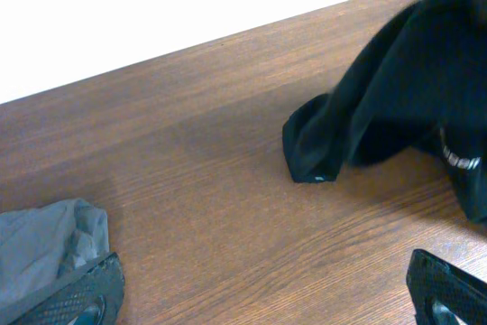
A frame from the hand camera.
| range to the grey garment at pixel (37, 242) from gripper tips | 13.2 inches |
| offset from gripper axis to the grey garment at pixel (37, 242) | 9.8 inches to the left, 5.6 inches down |
